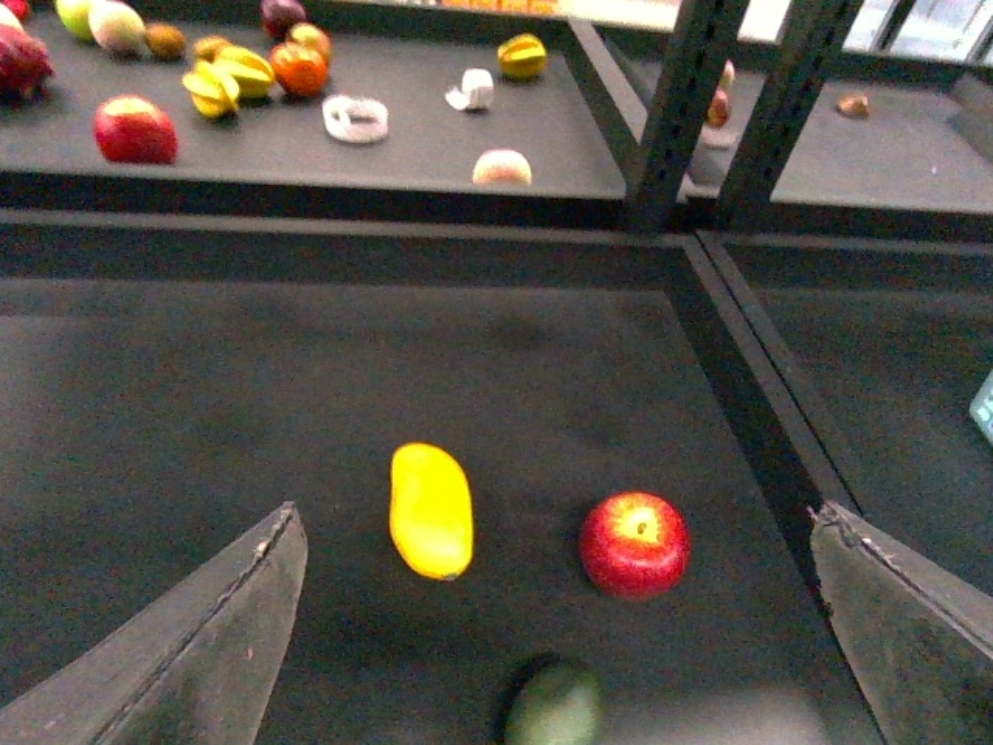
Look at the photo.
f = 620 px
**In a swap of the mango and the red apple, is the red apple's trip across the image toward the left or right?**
Left.

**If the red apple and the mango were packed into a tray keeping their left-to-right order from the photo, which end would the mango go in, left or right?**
Left.

